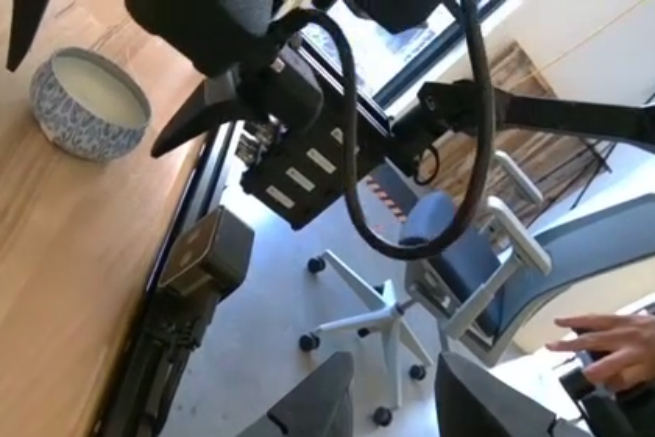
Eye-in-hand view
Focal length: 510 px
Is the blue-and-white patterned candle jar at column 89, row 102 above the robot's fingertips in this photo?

Yep.

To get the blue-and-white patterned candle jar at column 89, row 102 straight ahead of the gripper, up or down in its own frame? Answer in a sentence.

In the gripper frame, the vertical direction toward the blue-and-white patterned candle jar at column 89, row 102 is up.

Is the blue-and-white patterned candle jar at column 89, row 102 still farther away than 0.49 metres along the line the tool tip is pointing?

nope

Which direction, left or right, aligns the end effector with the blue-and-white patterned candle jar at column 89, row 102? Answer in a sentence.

In this image, the blue-and-white patterned candle jar at column 89, row 102 sits on the gripper's left.

